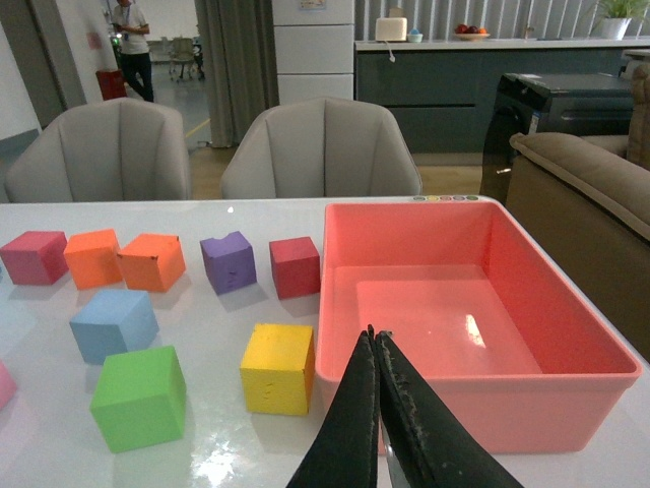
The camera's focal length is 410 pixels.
- Distance of point 96,268 from camera < 50 in? (Y/N)
- Y
- Distance of point 34,238 from camera < 50 in? (Y/N)
- Y
- Distance of point 543,270 from camera < 7.8 in? (Y/N)
- N
